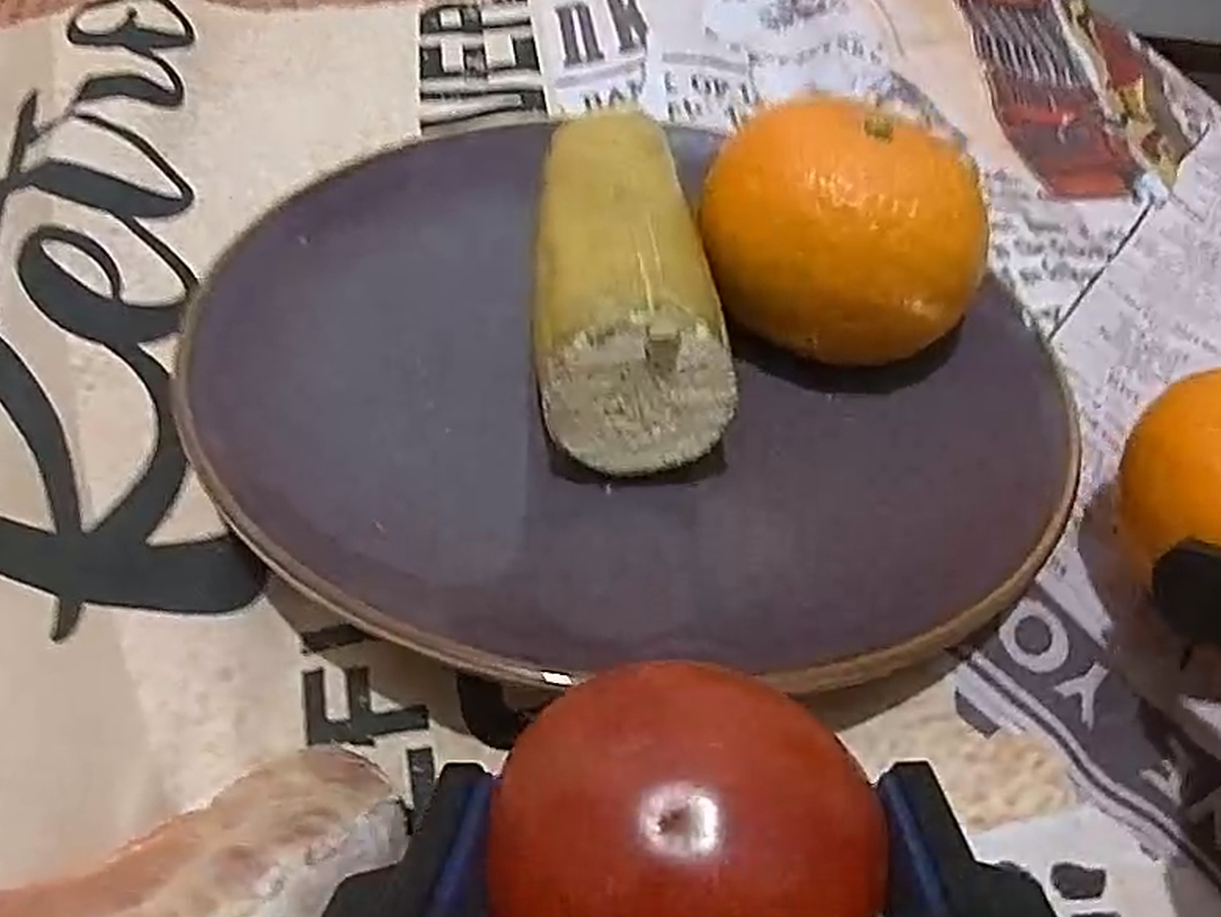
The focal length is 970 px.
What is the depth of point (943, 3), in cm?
33.8
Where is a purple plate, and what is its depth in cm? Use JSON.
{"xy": [375, 473], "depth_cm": 17.8}
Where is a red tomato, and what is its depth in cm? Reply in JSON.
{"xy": [686, 858], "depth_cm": 9.5}
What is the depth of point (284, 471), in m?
0.17
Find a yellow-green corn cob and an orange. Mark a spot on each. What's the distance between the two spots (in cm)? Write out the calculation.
Yellow-green corn cob: pixel (631, 300), depth ≈ 17.3 cm
Orange: pixel (843, 230), depth ≈ 19.1 cm
Difference in the image plane ≈ 4.7 cm
Depth difference = 19.1 - 17.3 = 1.8 cm
Total distance = √(difference in the image plane² + depth difference²) = √(4.7² + 1.8²) = 5.0 cm
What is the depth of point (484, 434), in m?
0.19
